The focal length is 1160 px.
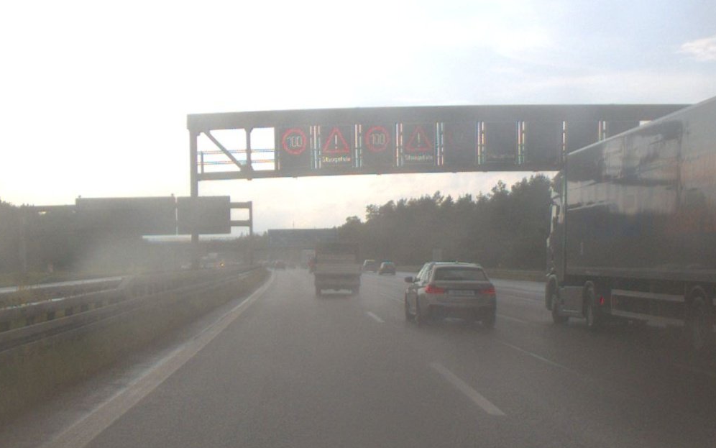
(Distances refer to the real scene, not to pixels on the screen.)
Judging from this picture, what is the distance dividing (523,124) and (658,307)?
30.0m

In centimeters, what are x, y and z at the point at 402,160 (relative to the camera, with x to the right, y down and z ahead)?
(203, -281, 5348)

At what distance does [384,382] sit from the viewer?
577 inches

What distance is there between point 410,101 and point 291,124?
5.55 meters

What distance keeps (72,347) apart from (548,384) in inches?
249

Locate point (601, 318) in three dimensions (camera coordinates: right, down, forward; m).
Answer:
(5.10, 1.90, 24.41)

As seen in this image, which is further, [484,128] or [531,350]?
[484,128]

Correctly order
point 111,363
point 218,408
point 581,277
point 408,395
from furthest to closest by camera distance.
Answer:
point 581,277 → point 111,363 → point 408,395 → point 218,408

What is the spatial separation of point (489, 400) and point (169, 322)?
526 inches

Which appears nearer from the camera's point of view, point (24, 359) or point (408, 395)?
point (408, 395)

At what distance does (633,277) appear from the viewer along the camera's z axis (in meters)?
23.6

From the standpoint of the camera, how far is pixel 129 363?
17004 millimetres

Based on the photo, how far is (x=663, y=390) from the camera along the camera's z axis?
13.8 meters

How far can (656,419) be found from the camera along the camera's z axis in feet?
36.9

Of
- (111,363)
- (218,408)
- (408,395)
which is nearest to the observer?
(218,408)

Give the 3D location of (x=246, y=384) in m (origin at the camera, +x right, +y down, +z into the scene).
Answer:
(-1.36, 1.87, 14.13)

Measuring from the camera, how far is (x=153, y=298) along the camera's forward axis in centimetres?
2570

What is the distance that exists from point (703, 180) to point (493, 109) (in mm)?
35147

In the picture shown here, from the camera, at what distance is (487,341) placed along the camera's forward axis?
2547 cm

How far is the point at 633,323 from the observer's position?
24517 mm

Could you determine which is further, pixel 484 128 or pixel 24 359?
pixel 484 128

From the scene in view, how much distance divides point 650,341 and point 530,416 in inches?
525

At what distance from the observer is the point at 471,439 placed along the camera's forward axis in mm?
9859
